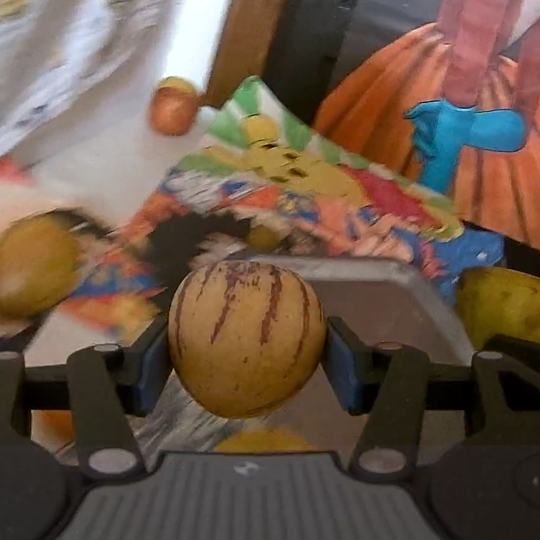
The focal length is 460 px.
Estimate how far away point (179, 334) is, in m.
0.13
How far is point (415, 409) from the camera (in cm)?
7.3
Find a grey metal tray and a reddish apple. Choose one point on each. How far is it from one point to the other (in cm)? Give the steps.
Grey metal tray: pixel (374, 304), depth ≈ 37.2 cm
Reddish apple: pixel (173, 105), depth ≈ 56.2 cm
Gap across the image ≈ 29.1 cm
Depth gap = 56.2 − 37.2 = 19.0 cm
Total distance = √(gap across the image² + depth gap²) = √(29.1² + 19.0²) = 34.8 cm
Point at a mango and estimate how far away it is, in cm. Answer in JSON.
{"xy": [514, 310], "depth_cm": 18.5}
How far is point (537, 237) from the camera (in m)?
0.88
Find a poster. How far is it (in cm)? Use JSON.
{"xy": [523, 34], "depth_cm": 71.7}
